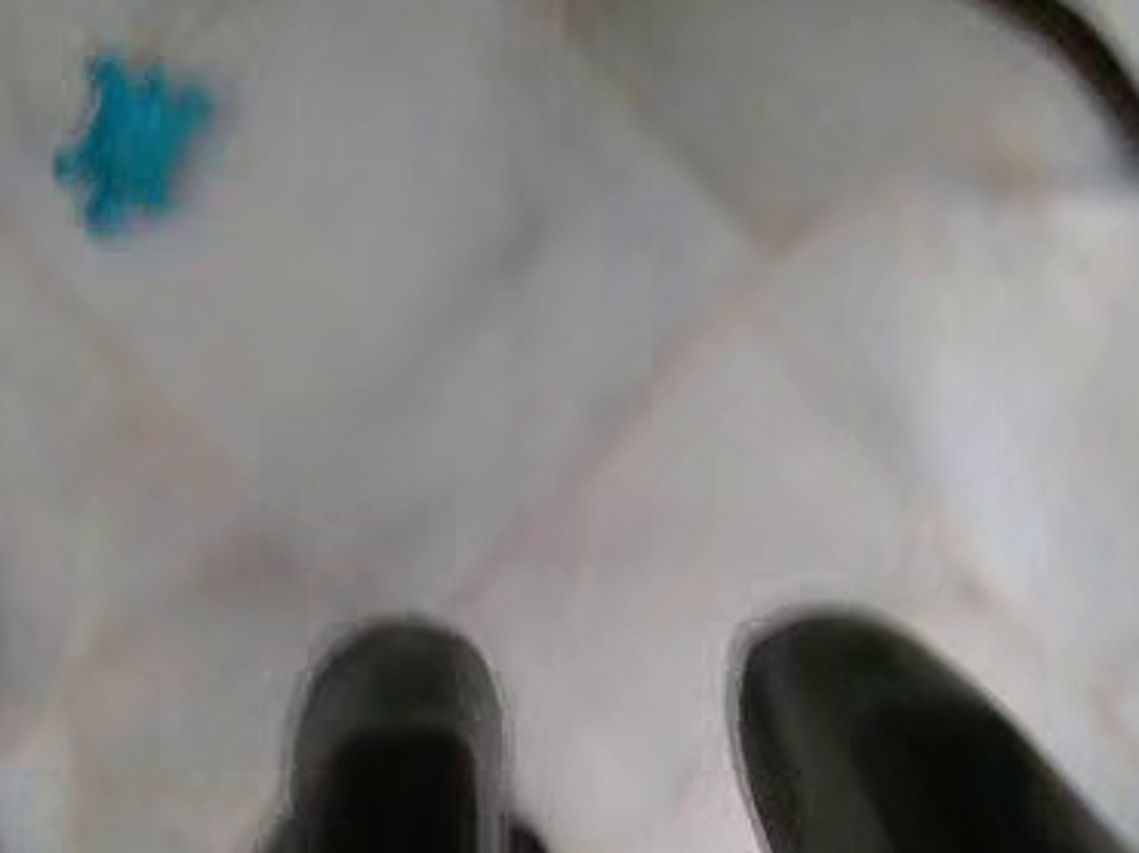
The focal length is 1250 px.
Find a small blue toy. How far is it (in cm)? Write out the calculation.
Position in the image: (143, 121)
Opposite edges: (86, 227), (161, 65)
Span in pixels = √((161 − 86)² + (227 − 65)²) = 179 px
Physical span ≈ 9.1 cm
Distance = focal length × physical span / span in pixels = 1250 × 9.1 / 179 = 63.5 cm
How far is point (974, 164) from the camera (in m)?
0.636
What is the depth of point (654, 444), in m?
0.634
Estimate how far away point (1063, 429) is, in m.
0.632
